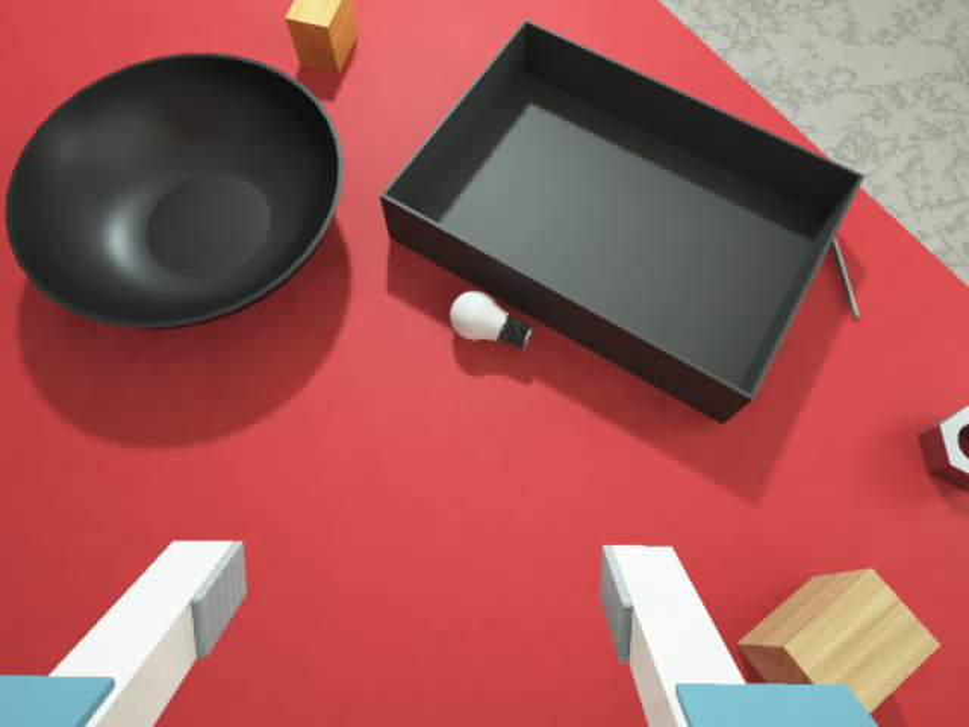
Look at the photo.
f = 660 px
<question>What's the image-vertical offset of the block seen at (841, 638) from the gripper's line in the wrist camera? I need it in inches. Roughly is fine. Format: JSON Use signs: + is up.</question>
<answer>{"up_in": -5}</answer>
<question>What's the image-vertical offset of the bowl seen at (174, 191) from the gripper's line in the wrist camera? I need it in inches. Roughly is fine. Format: JSON Use signs: + is up.</question>
<answer>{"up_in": 3}</answer>
<question>What's the image-vertical offset of the tray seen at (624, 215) from the gripper's line in the wrist camera? I need it in inches. Roughly is fine. Format: JSON Positive means up.</question>
<answer>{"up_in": 2}</answer>
<question>What's the image-vertical offset of the spot at pixel (930, 709) from the gripper's line in the wrist camera? I need it in inches. Roughly is fine. Format: JSON Positive means up.</question>
<answer>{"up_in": -7}</answer>
<question>Is the target, the nut, left or right of where the fingers are? Format: JSON</question>
<answer>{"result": "right"}</answer>
<question>how much to move the arm left or right and up or down so it lines up with the block seen at (323, 32)
I need it in inches. Roughly is fine. Format: JSON Count left and up as positive.</question>
<answer>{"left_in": 4, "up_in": 7}</answer>
<question>How far is the bulb from where the fingertips are? I need it in inches. Roughly is fine. Format: JSON</question>
<answer>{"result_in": 11}</answer>
